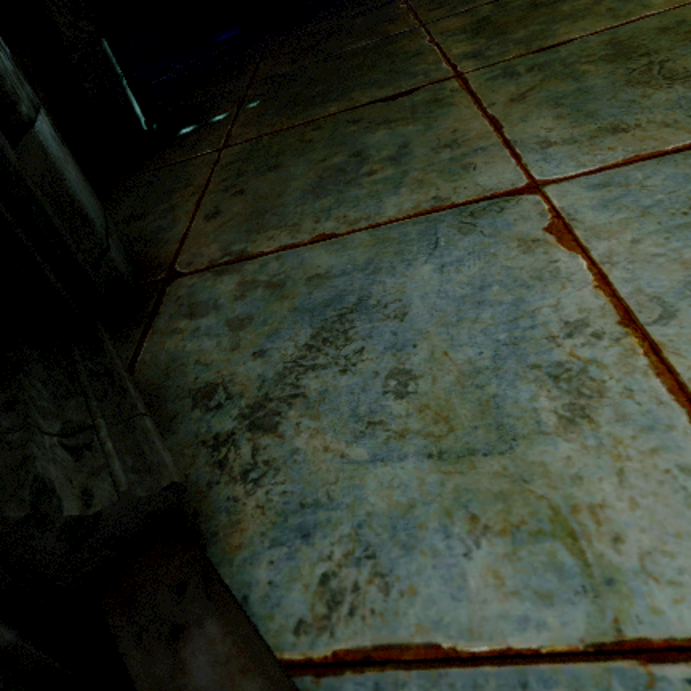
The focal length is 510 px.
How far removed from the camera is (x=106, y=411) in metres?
0.99

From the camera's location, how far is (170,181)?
2.28 m

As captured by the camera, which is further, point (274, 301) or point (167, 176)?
point (167, 176)

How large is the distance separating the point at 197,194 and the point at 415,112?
95 centimetres

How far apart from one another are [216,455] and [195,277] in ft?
2.40

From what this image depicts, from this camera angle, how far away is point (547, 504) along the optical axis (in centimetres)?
79

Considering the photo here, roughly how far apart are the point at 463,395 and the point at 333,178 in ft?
3.71

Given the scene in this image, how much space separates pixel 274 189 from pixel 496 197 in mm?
835

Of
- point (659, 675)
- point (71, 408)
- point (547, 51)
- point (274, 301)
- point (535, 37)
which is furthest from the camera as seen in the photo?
point (535, 37)

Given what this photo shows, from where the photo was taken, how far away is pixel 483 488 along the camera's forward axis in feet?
2.73

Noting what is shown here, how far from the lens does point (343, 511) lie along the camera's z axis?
0.86 metres

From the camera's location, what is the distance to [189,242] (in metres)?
1.76

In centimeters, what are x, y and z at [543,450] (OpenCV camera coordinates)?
(31, 17, 86)

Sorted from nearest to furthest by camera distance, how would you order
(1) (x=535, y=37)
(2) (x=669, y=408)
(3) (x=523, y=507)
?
(3) (x=523, y=507), (2) (x=669, y=408), (1) (x=535, y=37)

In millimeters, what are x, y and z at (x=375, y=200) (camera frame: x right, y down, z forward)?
(85, -459, 1622)

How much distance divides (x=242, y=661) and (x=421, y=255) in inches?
38.7

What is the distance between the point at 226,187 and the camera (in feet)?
6.69

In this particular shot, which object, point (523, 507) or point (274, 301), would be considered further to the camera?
point (274, 301)

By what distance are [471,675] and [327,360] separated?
63cm

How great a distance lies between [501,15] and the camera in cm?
279

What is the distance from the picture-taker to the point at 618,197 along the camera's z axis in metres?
1.31

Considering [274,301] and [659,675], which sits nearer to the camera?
[659,675]

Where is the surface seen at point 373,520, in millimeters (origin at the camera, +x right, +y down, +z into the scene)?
(40, 277, 831)
